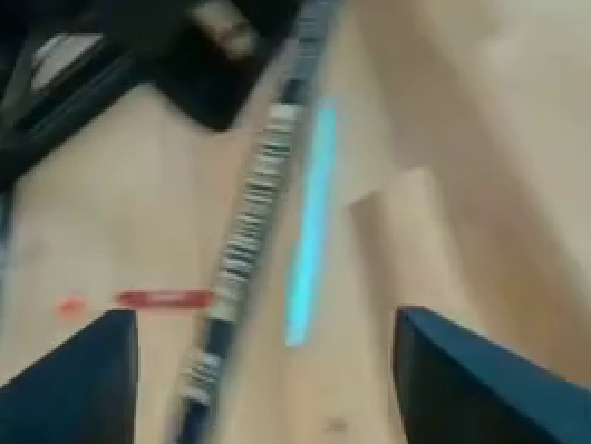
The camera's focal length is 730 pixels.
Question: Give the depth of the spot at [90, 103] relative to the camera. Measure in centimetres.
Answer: 56.1

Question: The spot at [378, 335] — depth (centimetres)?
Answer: 31.3

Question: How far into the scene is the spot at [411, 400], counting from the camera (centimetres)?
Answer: 10.2

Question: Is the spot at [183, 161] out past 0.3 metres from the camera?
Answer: Yes

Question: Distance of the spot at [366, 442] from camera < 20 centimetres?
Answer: No

